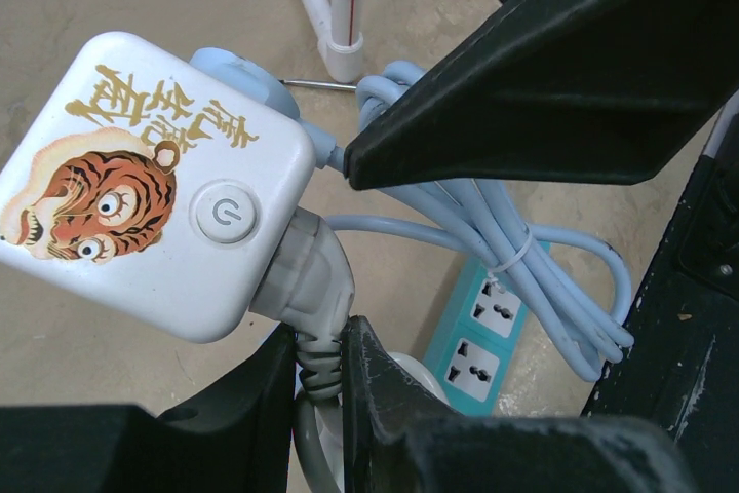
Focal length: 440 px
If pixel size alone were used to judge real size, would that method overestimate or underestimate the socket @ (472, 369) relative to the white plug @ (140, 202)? underestimate
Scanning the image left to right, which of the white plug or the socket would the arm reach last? the socket
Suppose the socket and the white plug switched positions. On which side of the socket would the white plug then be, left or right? right
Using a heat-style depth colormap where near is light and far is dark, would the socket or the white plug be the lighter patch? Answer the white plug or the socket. the white plug
